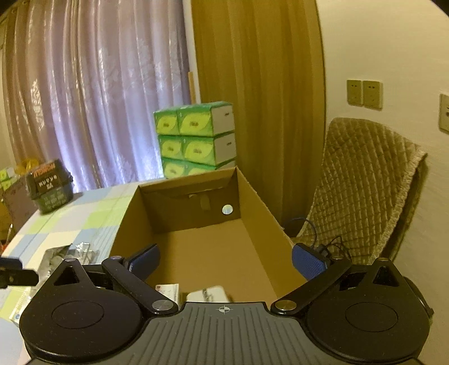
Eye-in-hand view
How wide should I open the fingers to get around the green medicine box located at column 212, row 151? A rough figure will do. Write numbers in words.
eight centimetres
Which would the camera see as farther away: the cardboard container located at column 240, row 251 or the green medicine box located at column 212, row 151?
the green medicine box
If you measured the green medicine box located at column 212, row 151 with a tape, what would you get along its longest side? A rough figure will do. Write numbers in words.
sixteen centimetres
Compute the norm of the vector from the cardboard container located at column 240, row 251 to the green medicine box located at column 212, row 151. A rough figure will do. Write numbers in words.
twenty-eight centimetres
